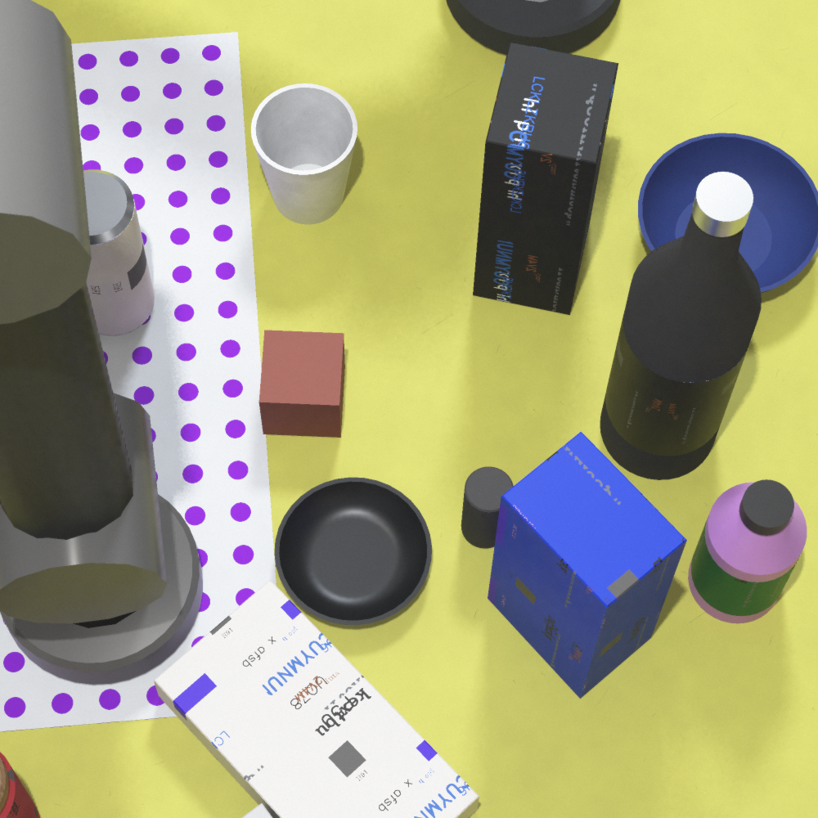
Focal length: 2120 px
Can you tell how far the box seen at (541, 176) is from the camera?
A: 127 centimetres
B: 59 centimetres
A

The cup seen at (303, 144) — depth?
A: 145 centimetres
B: 270 centimetres
C: 941 centimetres
D: 504 centimetres
A

As seen in the photo, which lies farther from the camera: the spot at (568, 508) or the bowl seen at (773, 212)?
A: the spot at (568, 508)
B: the bowl seen at (773, 212)
B

Could you estimate how far the cube seen at (302, 384) is from the camera?
A: 90 centimetres
B: 135 centimetres
C: 200 centimetres
B

